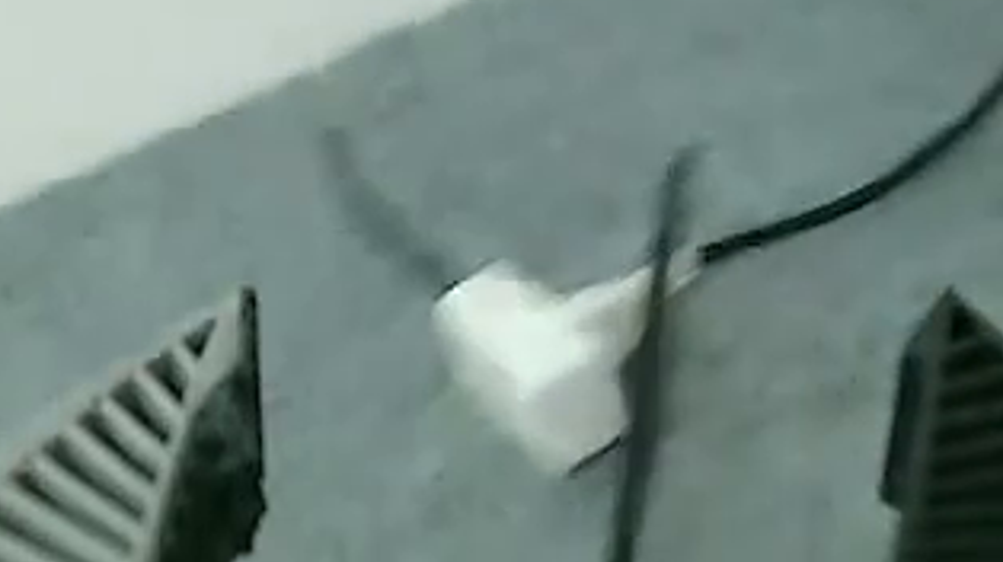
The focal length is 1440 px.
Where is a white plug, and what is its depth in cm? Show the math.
Position in the image: (531, 356)
Edges: (532, 457), (540, 285)
Span in pixels = sqrt((540 - 532)**2 + (457 - 285)**2) = 172 px
Physical span ~ 4.0 cm
Depth = focal length * physical span / span in pixels = 1440 * 4.0 / 172 = 33.5 cm
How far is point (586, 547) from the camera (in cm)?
31.5
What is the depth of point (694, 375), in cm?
34.6
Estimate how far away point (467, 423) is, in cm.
35.6
